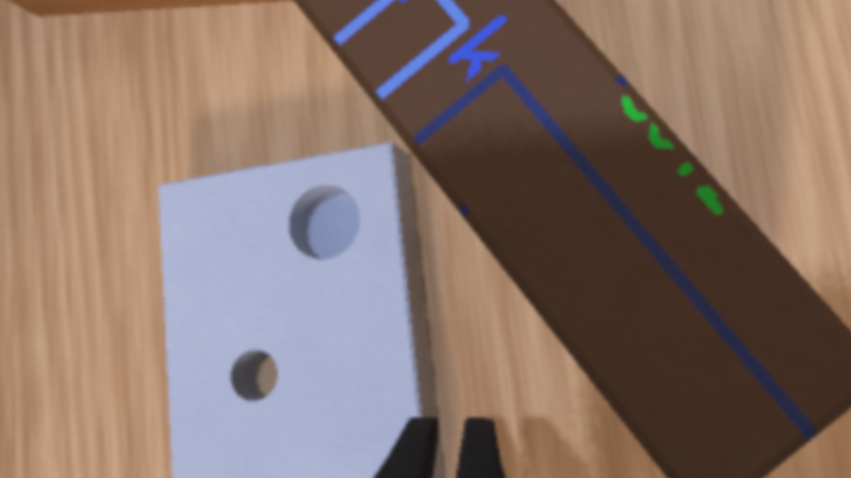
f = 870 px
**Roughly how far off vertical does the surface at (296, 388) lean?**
90 degrees

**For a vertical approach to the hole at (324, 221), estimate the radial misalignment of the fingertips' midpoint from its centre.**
4.3 cm

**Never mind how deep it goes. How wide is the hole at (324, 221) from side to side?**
1.3 cm

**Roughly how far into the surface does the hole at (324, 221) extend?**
0.8 cm

